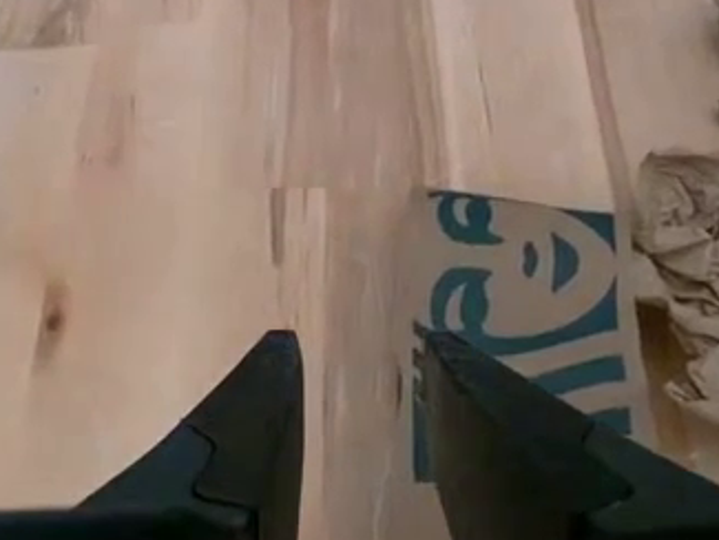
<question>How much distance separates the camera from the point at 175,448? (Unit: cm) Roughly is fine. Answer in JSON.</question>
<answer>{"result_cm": 7}</answer>
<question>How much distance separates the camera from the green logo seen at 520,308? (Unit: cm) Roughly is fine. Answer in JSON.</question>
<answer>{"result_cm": 19}</answer>
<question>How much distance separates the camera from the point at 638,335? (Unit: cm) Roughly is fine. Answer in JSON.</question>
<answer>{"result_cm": 18}</answer>
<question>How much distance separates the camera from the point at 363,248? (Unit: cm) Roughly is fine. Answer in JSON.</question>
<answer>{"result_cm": 22}</answer>
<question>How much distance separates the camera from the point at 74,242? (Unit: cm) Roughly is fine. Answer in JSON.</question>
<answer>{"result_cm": 23}</answer>
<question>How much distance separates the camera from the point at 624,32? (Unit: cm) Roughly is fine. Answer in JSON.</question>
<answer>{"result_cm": 25}</answer>
